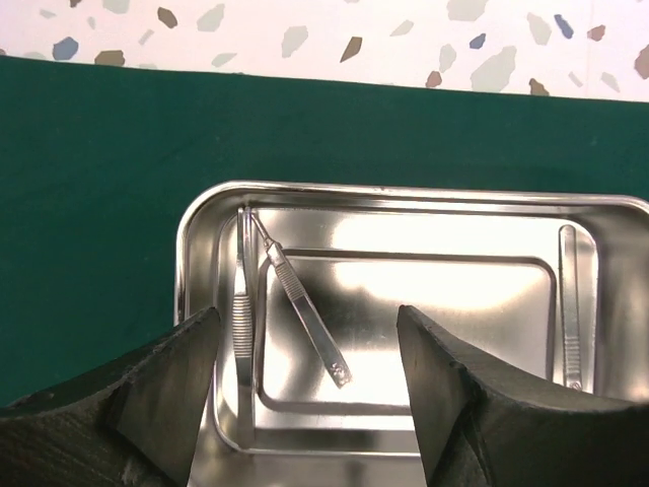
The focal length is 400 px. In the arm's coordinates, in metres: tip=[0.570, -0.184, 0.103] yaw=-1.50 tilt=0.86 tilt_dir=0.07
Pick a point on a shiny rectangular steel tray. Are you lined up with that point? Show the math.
Shiny rectangular steel tray: at (521, 273)
Going straight down, the gripper lands at: (314, 291)
Gap right in the picture ≈ 0.121 m
Gap up in the picture ≈ 0.011 m
Picture right, in the arm's axes = (cos(yaw), sin(yaw)) = (cos(-1.50), sin(-1.50)) = (0.071, -0.997)
Picture up, in the arm's axes = (-sin(yaw), cos(yaw)) = (0.997, 0.071)
Move = gap right × picture right + gap up × picture up = 0.121 × (0.071, -0.997) + 0.011 × (0.997, 0.071) = (0.020, -0.120) m
New position = tip + move = (0.570, -0.184) + (0.020, -0.120) = (0.590, -0.304) m
Distance to move = √(0.020² + (-0.120)²) = 0.122 m
Lined up (within 0.02 m)? 0.122 ≥ 0.02, so no
